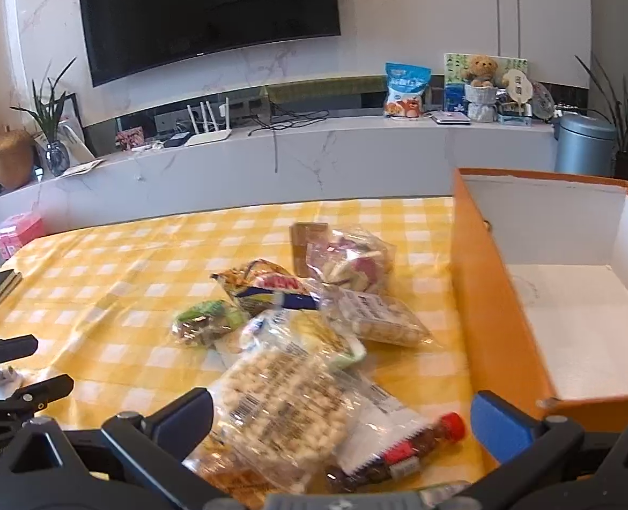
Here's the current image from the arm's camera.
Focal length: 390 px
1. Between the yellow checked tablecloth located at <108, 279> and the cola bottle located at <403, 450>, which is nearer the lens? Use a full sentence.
Between the cola bottle located at <403, 450> and the yellow checked tablecloth located at <108, 279>, the one closer to the camera is the cola bottle.
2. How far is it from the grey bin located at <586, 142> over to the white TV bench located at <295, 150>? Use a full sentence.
The straight-line distance between the grey bin located at <586, 142> and the white TV bench located at <295, 150> is 111 centimeters.
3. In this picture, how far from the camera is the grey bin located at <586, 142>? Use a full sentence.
The image puts the grey bin located at <586, 142> at a depth of 118 centimeters.
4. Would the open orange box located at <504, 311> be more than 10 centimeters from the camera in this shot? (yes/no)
yes
